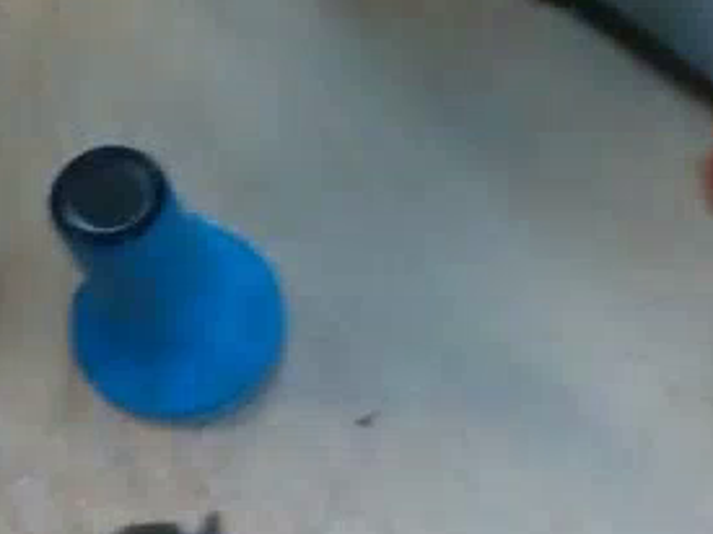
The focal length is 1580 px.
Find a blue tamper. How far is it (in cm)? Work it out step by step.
Pixel: (167, 312)
Edge pixels: (74, 297), (271, 266)
Span in pixels = sqrt((271 - 74)^2 + (297 - 266)^2) = 199 px
Real span ≈ 4.6 cm
Depth = focal length * real span / span in pixels = 1580 * 4.6 / 199 = 36.5 cm
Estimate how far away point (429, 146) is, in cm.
41.3
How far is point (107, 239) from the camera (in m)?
0.32
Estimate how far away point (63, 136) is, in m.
0.42
